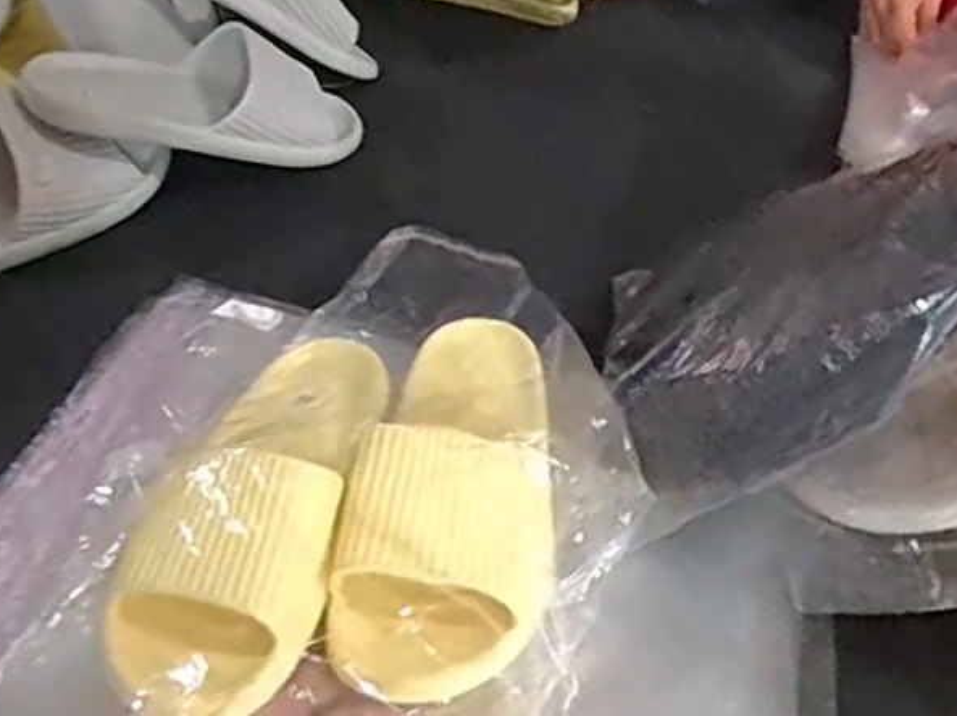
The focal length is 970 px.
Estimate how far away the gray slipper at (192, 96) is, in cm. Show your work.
Opposite edges: (22, 69), (363, 124)
Physical span across the line of sight ≈ 26.8 cm
Span in pixels = √((363 − 22)² + (124 − 69)²) = 345 px
Distance = focal length × physical span ÷ span in pixels = 970 × 26.8 ÷ 345 = 75.4 cm
